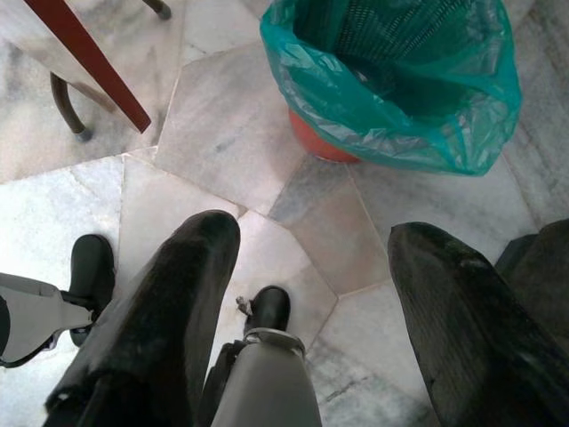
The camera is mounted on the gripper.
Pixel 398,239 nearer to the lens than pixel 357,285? Yes.
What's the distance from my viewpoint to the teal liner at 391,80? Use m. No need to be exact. 0.61 metres from the camera.
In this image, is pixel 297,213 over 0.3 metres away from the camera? Yes.
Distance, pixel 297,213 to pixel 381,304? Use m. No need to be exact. That's roughly 0.23 metres.
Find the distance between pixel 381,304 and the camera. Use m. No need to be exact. The depth is 0.64 metres.
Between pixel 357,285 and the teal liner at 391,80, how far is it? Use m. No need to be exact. ~0.37 metres
